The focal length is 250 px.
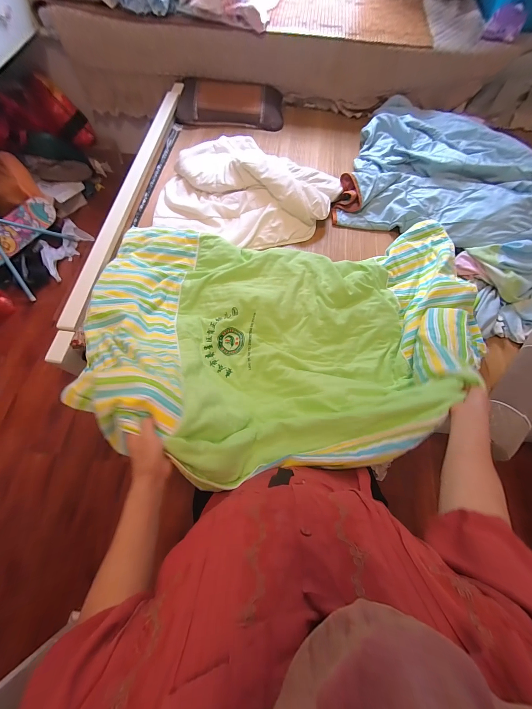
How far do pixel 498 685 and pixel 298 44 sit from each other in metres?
1.912

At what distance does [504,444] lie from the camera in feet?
2.147

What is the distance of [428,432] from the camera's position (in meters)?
0.534

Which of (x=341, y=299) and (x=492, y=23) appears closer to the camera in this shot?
(x=341, y=299)

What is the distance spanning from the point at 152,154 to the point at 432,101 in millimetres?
1345

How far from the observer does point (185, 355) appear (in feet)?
2.180

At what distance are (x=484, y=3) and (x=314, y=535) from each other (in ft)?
7.809

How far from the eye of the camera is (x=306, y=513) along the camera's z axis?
0.316 metres

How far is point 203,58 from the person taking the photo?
3.905ft

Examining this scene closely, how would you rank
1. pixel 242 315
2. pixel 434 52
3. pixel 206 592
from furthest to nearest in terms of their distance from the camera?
pixel 434 52
pixel 242 315
pixel 206 592

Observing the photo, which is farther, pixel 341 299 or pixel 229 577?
pixel 341 299

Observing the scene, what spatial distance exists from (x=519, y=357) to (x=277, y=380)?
31.70 inches

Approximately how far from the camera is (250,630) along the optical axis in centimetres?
20.0

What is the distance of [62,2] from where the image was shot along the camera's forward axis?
1077mm

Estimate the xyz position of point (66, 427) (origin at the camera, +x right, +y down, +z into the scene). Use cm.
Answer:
(-84.3, 31.2, 107.2)

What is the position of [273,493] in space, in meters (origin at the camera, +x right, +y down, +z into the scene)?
(0.011, 0.197, 0.359)

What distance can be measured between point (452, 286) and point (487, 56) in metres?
1.187

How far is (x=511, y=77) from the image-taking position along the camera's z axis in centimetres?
117.7

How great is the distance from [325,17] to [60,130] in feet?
4.767

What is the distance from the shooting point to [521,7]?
1071mm

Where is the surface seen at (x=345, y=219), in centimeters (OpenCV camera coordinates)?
(31.7, -54.1, 101.4)

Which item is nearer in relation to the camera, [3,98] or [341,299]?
[341,299]

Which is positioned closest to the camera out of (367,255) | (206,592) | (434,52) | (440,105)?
(206,592)
